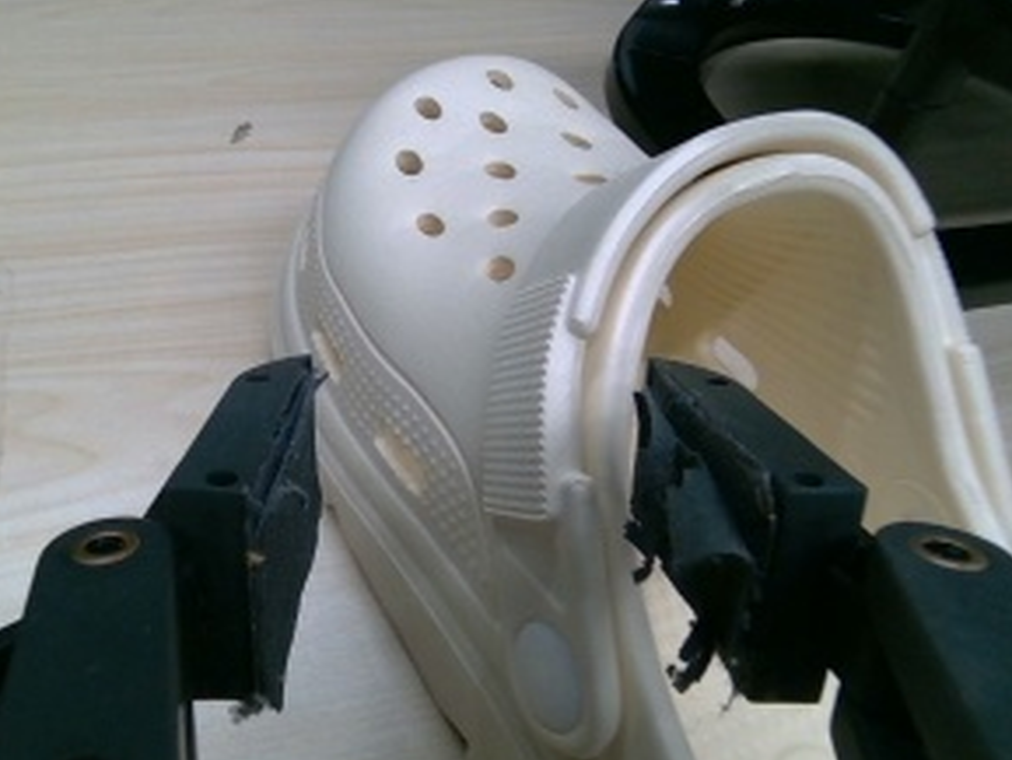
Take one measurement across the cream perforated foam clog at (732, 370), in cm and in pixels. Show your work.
Physical size ≈ 13.0 cm
Edges: (335, 512), (952, 292)
Apparent size = sqrt((952 - 335)^2 + (512 - 292)^2) = 655 px
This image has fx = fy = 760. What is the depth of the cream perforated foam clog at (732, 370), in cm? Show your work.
Distance from the camera = focal length * physical size / apparent size = 760 * 13.0 / 655 = 15.1 cm
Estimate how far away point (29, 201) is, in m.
0.26
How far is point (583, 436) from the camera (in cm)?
9.6
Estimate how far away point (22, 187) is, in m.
0.26
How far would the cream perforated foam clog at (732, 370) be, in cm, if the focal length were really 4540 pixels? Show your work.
Distance from the camera = focal length * physical size / apparent size = 4540 * 13.0 / 655 = 90.1 cm
